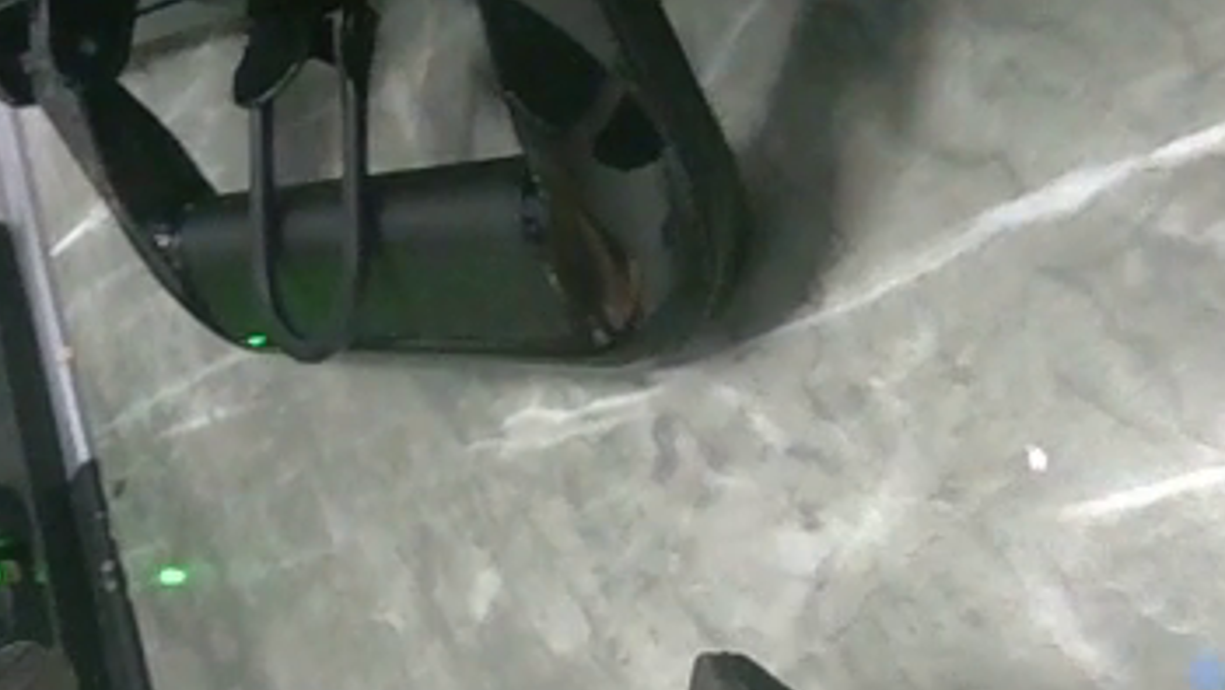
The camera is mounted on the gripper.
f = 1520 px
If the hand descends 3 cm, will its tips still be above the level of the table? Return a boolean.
true
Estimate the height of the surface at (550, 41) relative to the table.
3 cm
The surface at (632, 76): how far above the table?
3 cm
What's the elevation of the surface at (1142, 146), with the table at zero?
0 cm
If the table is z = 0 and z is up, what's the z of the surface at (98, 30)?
4 cm
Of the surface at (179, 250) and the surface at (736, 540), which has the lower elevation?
the surface at (736, 540)
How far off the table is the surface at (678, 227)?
2 cm
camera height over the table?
13 cm
